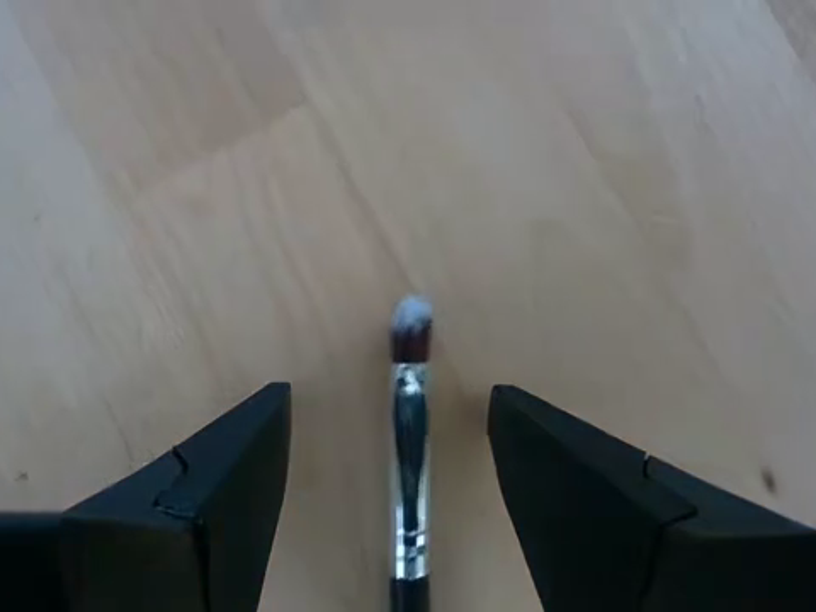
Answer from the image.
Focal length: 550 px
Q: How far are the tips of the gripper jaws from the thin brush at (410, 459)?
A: roughly 0.011m
